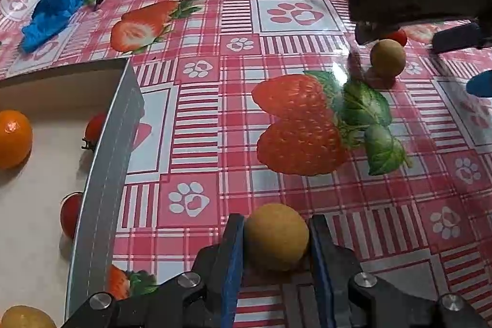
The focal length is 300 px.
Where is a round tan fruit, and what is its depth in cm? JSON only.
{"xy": [277, 242], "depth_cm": 9.9}
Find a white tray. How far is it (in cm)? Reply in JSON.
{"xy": [105, 159], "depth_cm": 11.3}
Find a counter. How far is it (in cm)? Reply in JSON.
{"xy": [235, 24], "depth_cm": 22.1}
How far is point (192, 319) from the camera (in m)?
0.064
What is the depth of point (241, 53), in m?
0.198
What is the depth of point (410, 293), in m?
0.109
